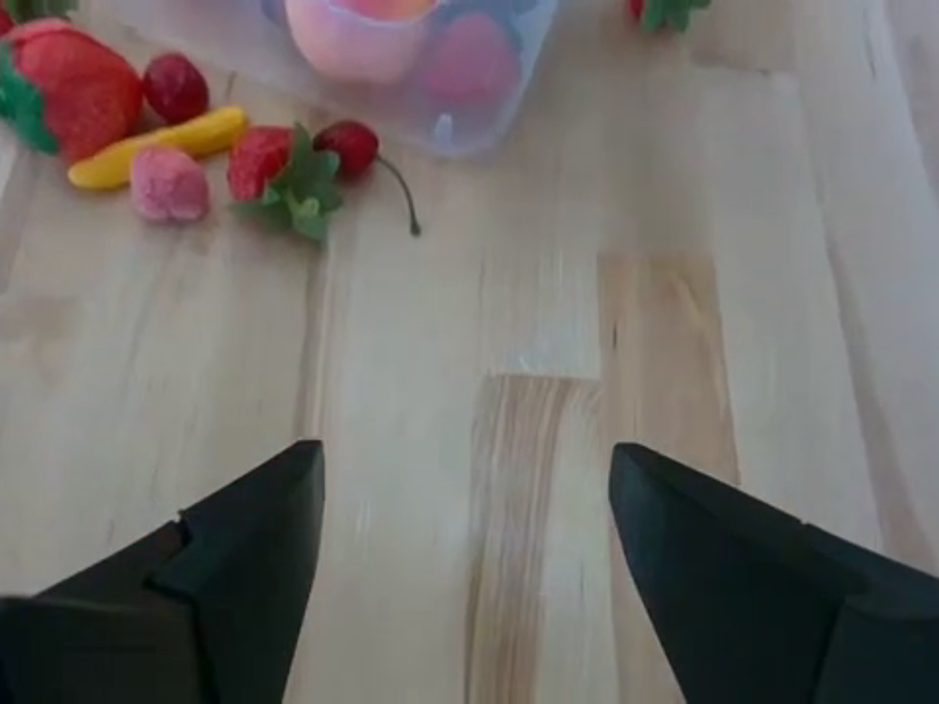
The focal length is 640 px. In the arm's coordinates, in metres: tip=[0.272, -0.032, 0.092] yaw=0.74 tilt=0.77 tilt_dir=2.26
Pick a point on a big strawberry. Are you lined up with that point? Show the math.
Big strawberry: at (75, 88)
Where the gripper would land if lowered vertically: (432, 544)
Offset right in the picture: about -0.120 m
Offset up in the picture: about 0.140 m
Picture right, in the arm's axes = (cos(yaw), sin(yaw)) = (cos(0.74), sin(0.74)) = (0.738, 0.674)
Picture up, in the arm's axes = (-sin(yaw), cos(yaw)) = (-0.674, 0.738)
Move = offset right * picture right + offset up * picture up = -0.120 * (0.738, 0.674) + 0.140 * (-0.674, 0.738) = (-0.183, 0.022) m
Target = tip + move = (0.272, -0.032) + (-0.183, 0.022) = (0.089, -0.010) m
Distance to move = sqrt((-0.183)^2 + 0.022^2) = 0.184 m
Lined up (within 0.02 m)? 0.184 >= 0.02, so no
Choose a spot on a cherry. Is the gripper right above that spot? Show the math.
Cherry: at (351, 147)
Where the gripper would land if lowered vertically: (432, 544)
Offset right in the picture: about -0.029 m
Offset up in the picture: about 0.132 m
Picture right, in the arm's axes = (cos(yaw), sin(yaw)) = (cos(0.74), sin(0.74)) = (0.738, 0.674)
Picture up, in the arm's axes = (-sin(yaw), cos(yaw)) = (-0.674, 0.738)
Move = offset right * picture right + offset up * picture up = -0.029 * (0.738, 0.674) + 0.132 * (-0.674, 0.738) = (-0.110, 0.078) m
Target = tip + move = (0.272, -0.032) + (-0.110, 0.078) = (0.162, 0.046) m
Distance to move = sqrt((-0.110)^2 + 0.078^2) = 0.135 m
Lined up (within 0.02 m)? 0.135 >= 0.02, so no
